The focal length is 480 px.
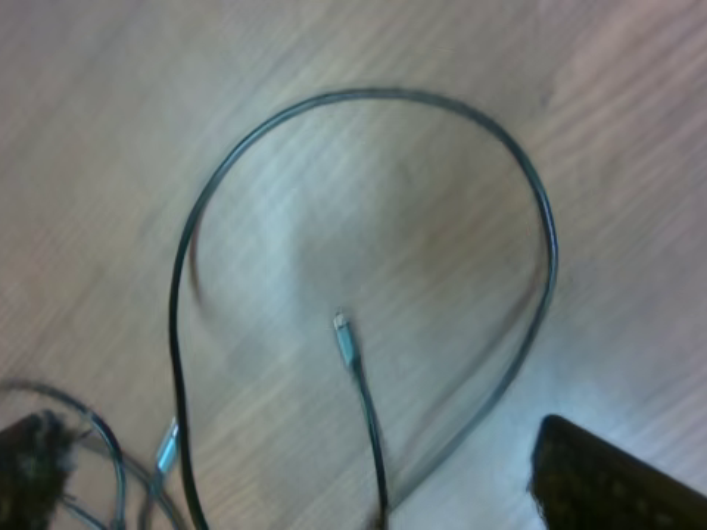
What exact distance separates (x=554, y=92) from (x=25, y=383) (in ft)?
1.194

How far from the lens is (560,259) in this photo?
0.274 metres

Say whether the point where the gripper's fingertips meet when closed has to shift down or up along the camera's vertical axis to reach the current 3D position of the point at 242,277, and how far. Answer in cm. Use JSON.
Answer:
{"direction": "up", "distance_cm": 2.7}

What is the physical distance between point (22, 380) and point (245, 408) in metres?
0.150

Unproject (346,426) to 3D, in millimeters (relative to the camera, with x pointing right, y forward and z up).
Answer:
(-5, 293, -98)

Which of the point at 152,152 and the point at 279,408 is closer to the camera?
the point at 152,152

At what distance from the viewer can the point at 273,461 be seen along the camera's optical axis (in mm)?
298

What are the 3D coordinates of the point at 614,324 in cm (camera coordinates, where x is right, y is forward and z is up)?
(14.5, 27.9, -3.3)

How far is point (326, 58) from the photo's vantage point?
0.854ft

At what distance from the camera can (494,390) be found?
0.287 metres

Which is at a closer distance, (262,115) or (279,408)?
(262,115)

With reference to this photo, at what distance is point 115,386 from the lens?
29.2 centimetres

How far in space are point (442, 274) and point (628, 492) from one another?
0.207 meters

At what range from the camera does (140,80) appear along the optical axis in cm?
26.4

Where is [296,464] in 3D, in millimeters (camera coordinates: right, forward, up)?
(-36, 298, -125)

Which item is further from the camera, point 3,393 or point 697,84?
point 3,393

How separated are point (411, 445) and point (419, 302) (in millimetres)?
89

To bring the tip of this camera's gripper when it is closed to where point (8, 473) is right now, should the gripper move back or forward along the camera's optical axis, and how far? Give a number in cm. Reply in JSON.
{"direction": "back", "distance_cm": 2.3}

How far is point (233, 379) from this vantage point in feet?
0.951

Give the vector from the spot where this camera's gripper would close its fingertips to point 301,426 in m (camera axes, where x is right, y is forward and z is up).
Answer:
(-0.024, 0.199, -0.065)

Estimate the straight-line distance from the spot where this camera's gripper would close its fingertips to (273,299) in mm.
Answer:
191

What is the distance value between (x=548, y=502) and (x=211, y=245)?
22.7cm

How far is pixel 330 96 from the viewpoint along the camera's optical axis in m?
0.263

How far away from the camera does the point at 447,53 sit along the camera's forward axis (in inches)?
10.20

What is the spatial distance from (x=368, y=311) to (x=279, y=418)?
0.088 meters
